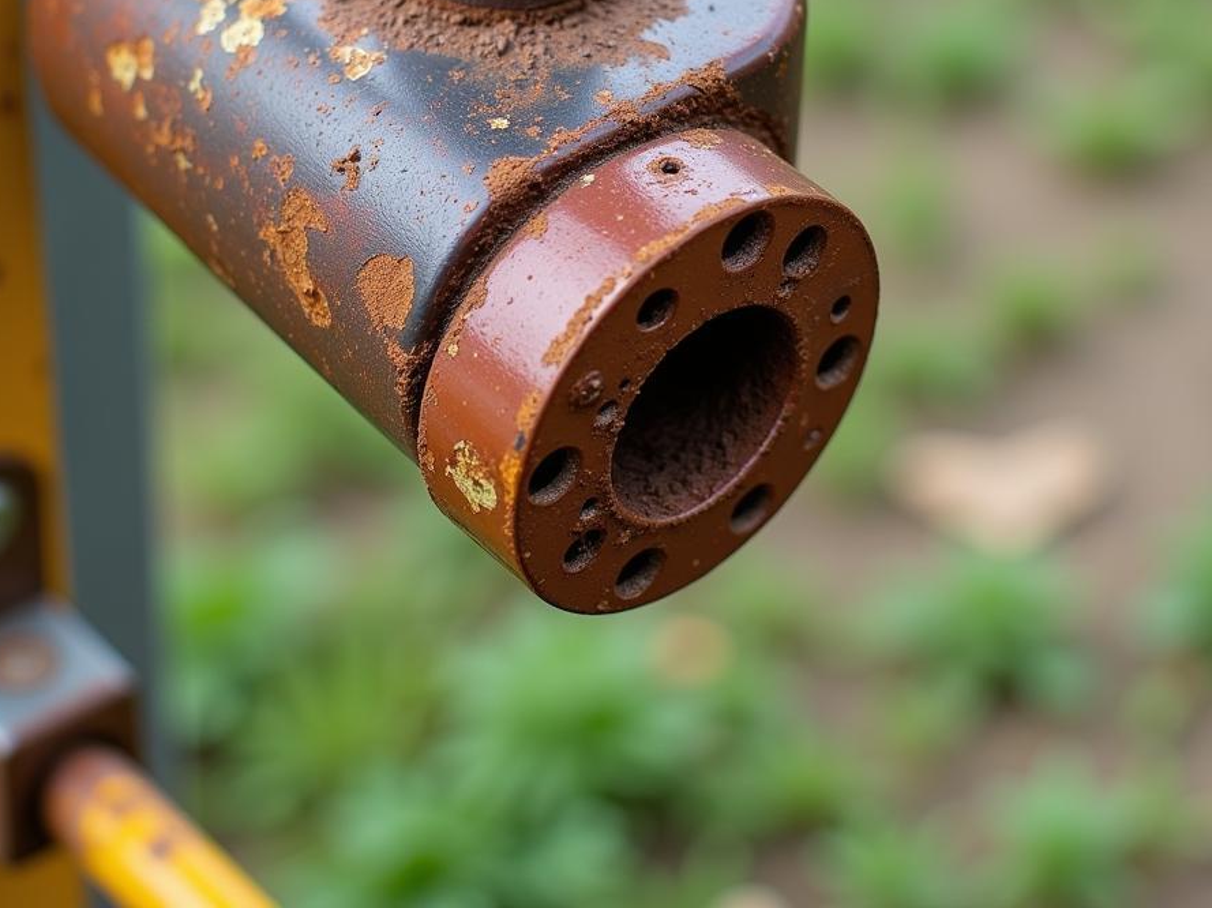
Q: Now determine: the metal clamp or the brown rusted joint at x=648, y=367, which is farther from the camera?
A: metal clamp
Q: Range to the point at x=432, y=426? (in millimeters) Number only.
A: 444
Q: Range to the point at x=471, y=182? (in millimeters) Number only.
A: 448
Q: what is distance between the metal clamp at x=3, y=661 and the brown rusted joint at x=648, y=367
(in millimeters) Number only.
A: 201
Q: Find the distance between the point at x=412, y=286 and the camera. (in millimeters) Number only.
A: 449
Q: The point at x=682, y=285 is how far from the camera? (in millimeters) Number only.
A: 434
